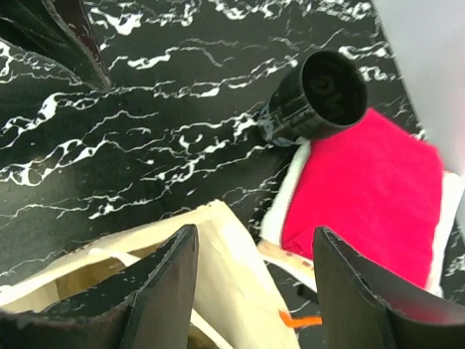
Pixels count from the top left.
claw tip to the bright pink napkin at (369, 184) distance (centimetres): 38.7
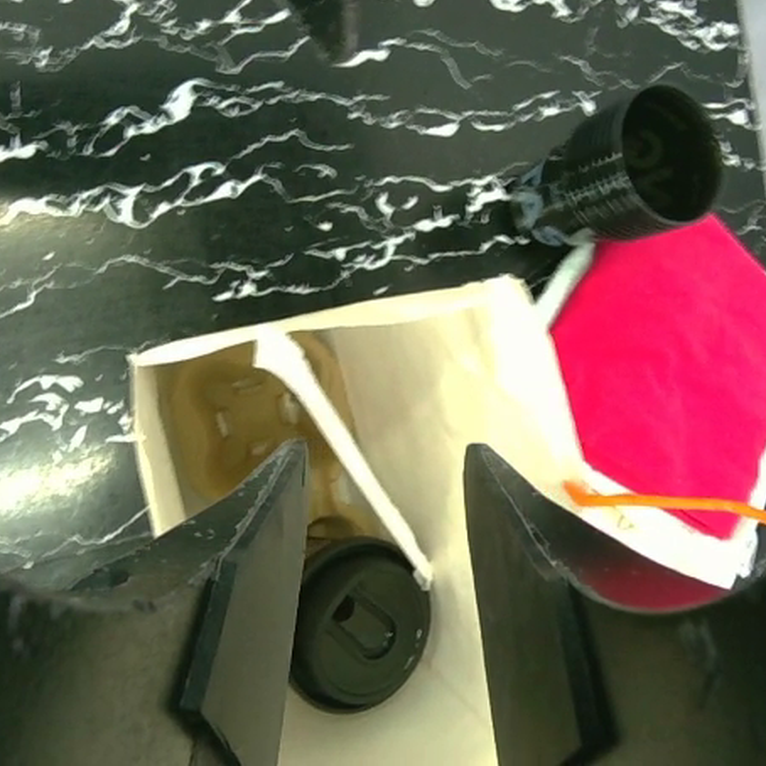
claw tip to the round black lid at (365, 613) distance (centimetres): 21.3
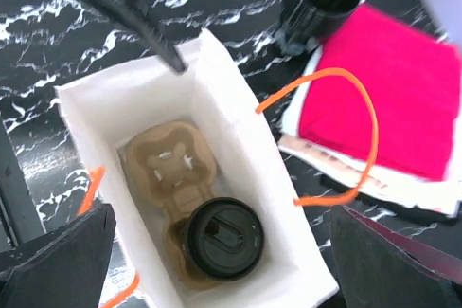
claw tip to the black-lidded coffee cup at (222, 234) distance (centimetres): 24.7
